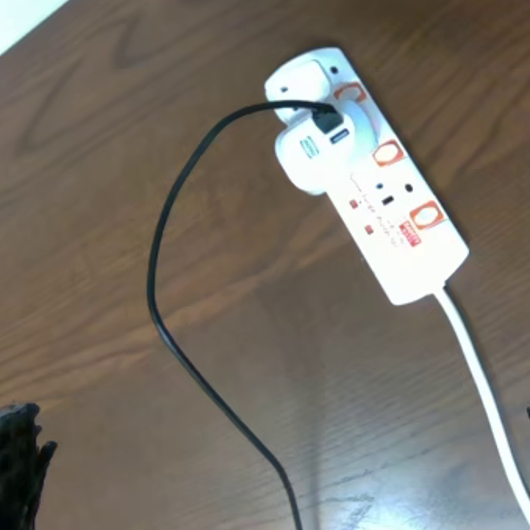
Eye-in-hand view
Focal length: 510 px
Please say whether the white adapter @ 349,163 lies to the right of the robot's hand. yes
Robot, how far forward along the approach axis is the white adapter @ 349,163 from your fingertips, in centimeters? approximately 27.5 cm
